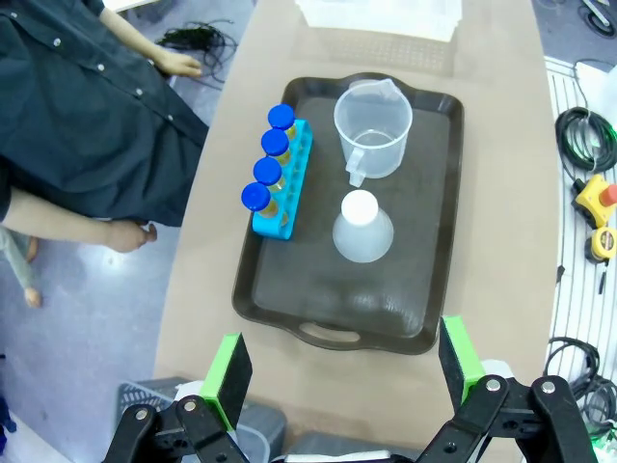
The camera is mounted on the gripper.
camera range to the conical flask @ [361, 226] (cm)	36.4
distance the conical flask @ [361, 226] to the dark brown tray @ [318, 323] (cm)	18.1
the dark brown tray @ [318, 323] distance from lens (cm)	48.0
